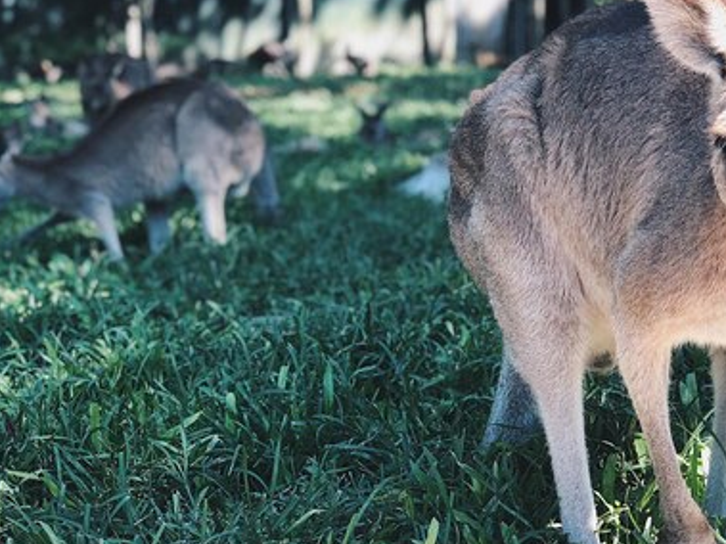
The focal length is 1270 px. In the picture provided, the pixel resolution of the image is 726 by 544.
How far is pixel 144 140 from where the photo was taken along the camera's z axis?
675 centimetres

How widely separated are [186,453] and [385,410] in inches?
21.3

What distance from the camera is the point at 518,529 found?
2792mm

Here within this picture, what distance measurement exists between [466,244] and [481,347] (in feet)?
2.23

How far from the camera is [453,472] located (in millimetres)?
2977

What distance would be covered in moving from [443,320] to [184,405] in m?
0.97

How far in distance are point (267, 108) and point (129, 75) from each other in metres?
1.85

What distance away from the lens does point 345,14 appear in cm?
1785

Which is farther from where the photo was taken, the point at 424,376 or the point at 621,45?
the point at 424,376

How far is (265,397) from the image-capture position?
3436 millimetres

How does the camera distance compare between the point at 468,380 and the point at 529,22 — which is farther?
the point at 529,22

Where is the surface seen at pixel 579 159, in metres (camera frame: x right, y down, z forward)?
(0.47, -0.24, 2.75)

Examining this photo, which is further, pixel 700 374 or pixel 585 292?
pixel 700 374

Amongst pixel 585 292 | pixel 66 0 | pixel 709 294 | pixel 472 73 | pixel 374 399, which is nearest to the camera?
pixel 709 294

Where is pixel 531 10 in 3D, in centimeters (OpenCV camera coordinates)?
(230, -357, 1727)

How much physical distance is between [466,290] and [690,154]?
76.3 inches

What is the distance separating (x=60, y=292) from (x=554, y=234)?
101 inches

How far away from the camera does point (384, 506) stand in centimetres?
286

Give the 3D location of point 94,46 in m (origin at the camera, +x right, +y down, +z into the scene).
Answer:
(-3.83, -3.22, 18.40)

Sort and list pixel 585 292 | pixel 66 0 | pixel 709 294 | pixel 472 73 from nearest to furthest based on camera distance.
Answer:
pixel 709 294
pixel 585 292
pixel 472 73
pixel 66 0

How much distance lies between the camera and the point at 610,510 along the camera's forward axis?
280cm

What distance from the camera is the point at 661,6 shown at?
2284 millimetres

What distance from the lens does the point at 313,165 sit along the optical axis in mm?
8288
